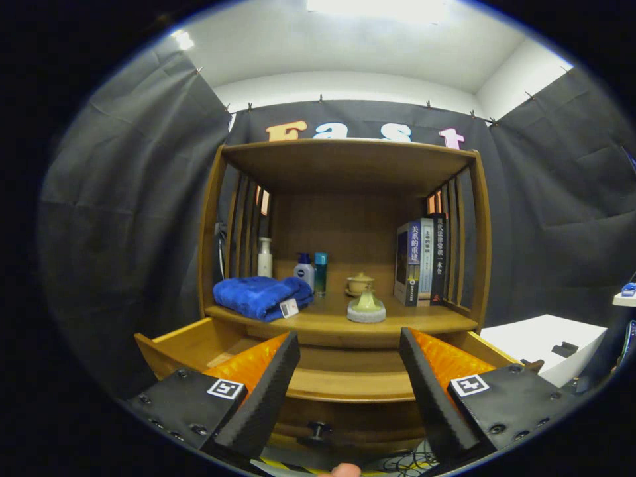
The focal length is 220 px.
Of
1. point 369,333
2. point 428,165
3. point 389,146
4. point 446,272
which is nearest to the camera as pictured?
point 369,333

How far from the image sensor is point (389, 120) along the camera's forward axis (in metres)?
1.138

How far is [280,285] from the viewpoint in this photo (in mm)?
406

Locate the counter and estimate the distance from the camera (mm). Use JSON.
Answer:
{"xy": [344, 321], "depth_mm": 374}

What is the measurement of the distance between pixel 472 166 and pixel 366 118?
1081 millimetres

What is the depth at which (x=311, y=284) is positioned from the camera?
62.2 cm

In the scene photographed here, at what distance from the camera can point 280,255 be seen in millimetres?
733

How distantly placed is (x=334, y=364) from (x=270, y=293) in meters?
0.211

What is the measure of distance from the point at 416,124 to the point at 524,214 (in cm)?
96.1

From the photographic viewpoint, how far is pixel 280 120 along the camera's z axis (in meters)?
1.234

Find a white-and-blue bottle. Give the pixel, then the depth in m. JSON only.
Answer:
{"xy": [304, 268], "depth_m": 0.628}

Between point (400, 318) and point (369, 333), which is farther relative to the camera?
point (400, 318)

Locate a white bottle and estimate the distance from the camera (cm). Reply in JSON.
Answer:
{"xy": [264, 257], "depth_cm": 63.1}

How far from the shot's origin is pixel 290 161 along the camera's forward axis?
470 millimetres

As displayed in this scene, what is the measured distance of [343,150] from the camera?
402 mm

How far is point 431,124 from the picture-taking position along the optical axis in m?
1.098

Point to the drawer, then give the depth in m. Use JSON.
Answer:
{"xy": [344, 384], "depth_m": 0.283}

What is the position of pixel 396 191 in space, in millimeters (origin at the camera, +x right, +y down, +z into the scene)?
(235, -169, 618)

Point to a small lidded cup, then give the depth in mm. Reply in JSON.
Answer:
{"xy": [360, 283], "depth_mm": 588}

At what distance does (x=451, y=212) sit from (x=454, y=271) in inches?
6.53

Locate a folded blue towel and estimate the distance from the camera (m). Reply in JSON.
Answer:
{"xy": [262, 296], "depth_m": 0.357}

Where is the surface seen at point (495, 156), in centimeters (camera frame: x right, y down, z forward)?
(117.7, -67.7, 100.4)
